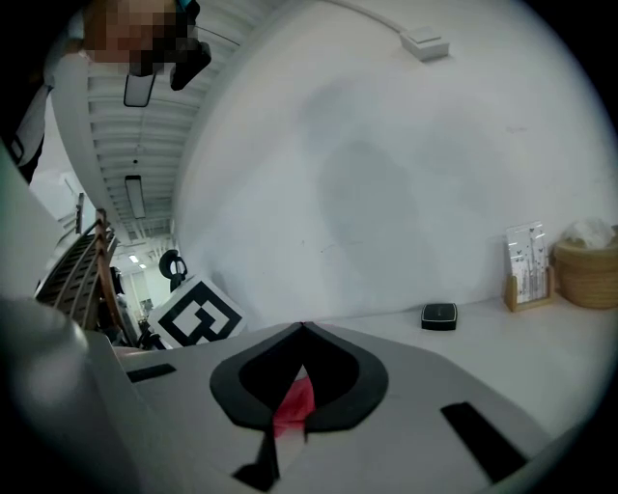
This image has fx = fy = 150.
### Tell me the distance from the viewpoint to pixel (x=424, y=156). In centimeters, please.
20.9 cm.

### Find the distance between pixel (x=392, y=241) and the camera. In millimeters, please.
280 mm.

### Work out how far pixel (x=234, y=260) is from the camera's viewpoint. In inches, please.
27.6 in.

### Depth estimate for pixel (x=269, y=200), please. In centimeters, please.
46.7 cm.

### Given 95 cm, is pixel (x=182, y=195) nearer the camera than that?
No.

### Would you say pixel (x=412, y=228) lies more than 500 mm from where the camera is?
No.

